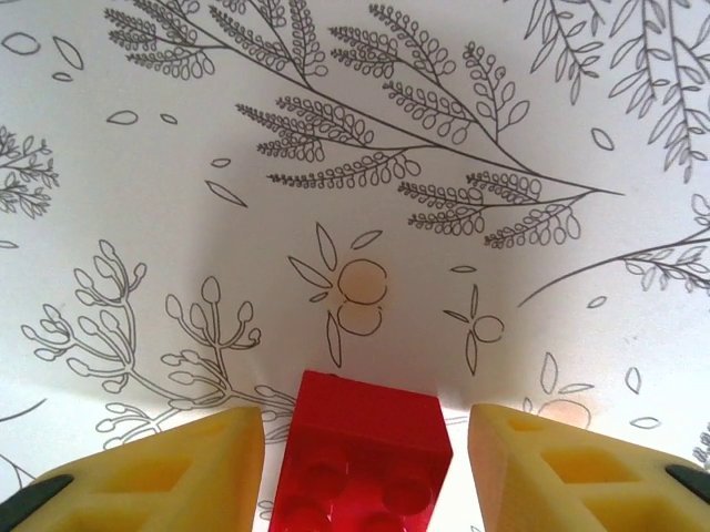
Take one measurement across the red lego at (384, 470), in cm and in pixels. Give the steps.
Actual span ≈ 3.1 cm
Edge pixels: (285, 450), (443, 483)
Apparent span = √((443 - 285)² + (483 - 450)²) = 161 px
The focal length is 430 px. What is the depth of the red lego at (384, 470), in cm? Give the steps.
Depth = focal length · actual span / apparent span = 430 · 3.1 / 161 = 8.3 cm
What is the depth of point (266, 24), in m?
0.078
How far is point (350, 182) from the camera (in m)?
0.086
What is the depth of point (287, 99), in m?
0.082
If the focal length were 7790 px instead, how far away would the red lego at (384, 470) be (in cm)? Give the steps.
Depth = focal length · actual span / apparent span = 7790 · 3.1 / 161 = 150.0 cm
